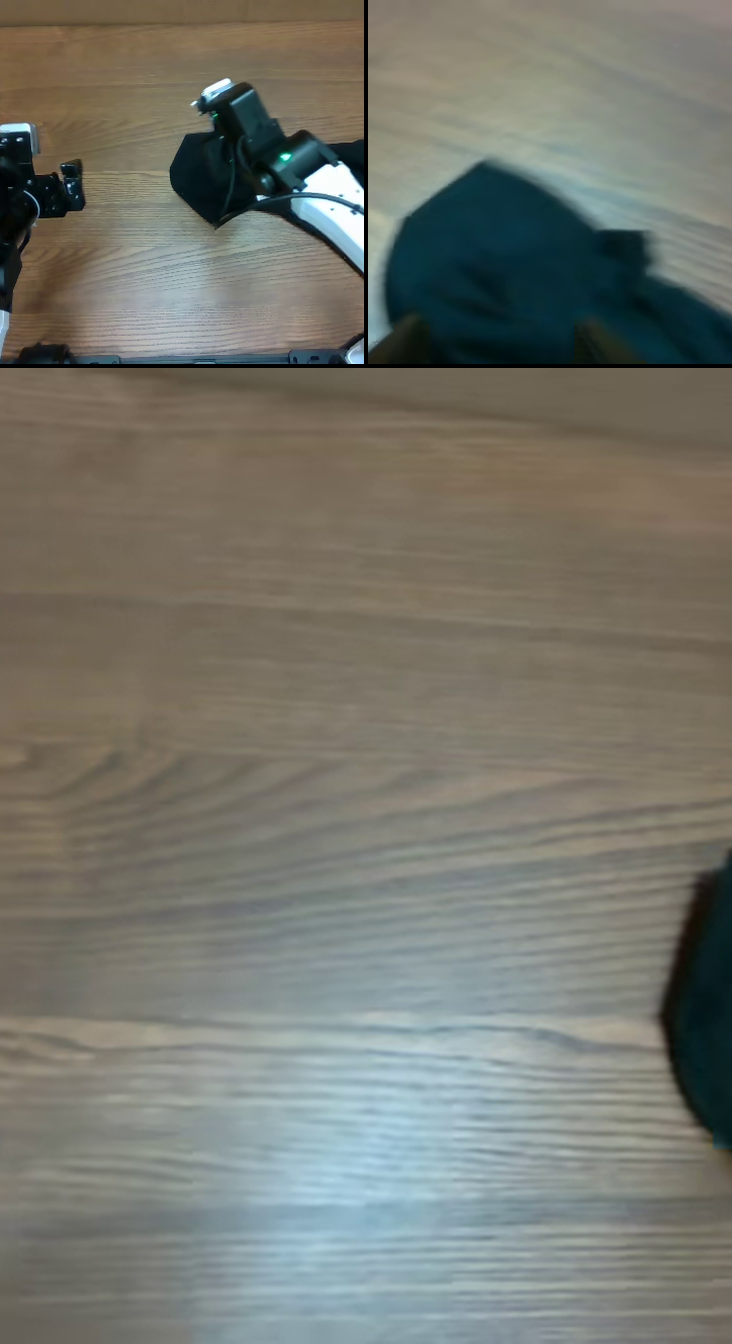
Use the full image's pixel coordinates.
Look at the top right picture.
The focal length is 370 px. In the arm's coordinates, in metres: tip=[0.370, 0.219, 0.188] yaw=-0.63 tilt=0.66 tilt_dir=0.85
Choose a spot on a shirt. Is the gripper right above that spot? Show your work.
Shirt: pixel (502, 259)
Going straight down, the gripper lands at: (482, 302)
Error right in the image ≈ 0.015 m
Error up in the image ≈ 0.032 m
Image right, in the arm's axes = (cos(yaw), sin(yaw)) = (cos(-0.63), sin(-0.63)) = (0.808, -0.589)
Image up, in the arm's axes = (-sin(yaw), cos(yaw)) = (0.589, 0.808)
Move = error right · image right + error up · image up = 0.015 · (0.808, -0.589) + 0.032 · (0.589, 0.808) = (0.031, 0.017) m
Goal = tip + move = (0.370, 0.219) + (0.031, 0.017) = (0.401, 0.236) m
Length of the move = √(0.031² + 0.017²) = 0.035 m
Lined up (within 0.02 m)? 0.035 ≥ 0.02, so no
